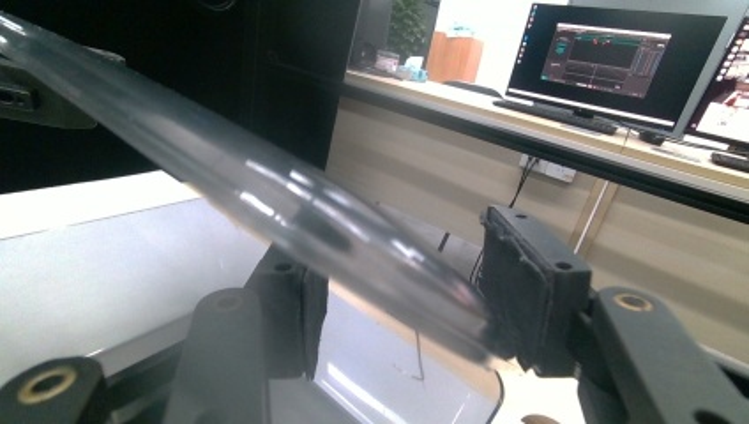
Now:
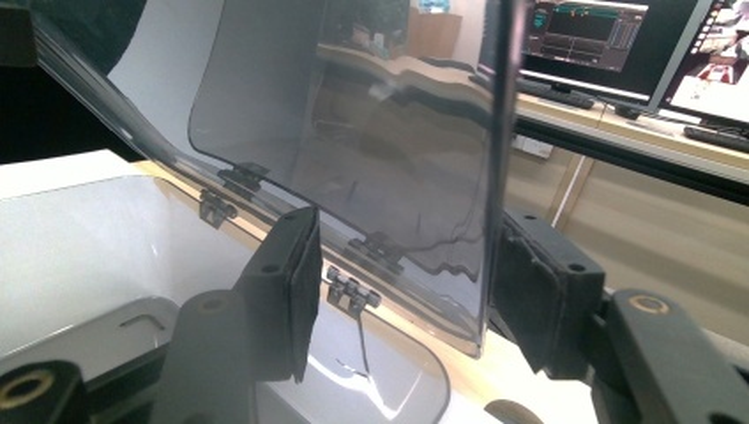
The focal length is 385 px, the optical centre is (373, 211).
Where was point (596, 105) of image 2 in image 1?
[619, 130]
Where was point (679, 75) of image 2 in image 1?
[704, 101]
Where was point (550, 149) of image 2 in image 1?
[573, 174]
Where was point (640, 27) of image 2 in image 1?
[663, 55]
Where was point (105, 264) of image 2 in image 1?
[176, 276]
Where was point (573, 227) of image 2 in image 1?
[596, 252]
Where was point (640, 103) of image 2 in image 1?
[665, 129]
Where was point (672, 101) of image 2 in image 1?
[698, 127]
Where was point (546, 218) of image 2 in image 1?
[570, 242]
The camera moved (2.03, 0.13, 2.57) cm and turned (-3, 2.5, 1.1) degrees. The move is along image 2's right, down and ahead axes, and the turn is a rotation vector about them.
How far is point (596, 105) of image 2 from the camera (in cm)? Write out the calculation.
Match in image 1: (619, 130)
Lens distortion: small
With the camera's turn undone = (619, 130) rotated by (3, -2.5, -1.1) degrees = (597, 107)
Disparity in y = 107 - 105 = 2 px, too small to triangulate
Estimated depth ~ 131.9 cm
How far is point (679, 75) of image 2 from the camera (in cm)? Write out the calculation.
Match in image 1: (704, 101)
Lens distortion: small
With the camera's turn undone = (704, 101) rotated by (3, -2.5, -1.1) degrees = (679, 77)
Disparity in y = 77 - 75 = 2 px, too small to triangulate
Estimated depth ~ 122.2 cm
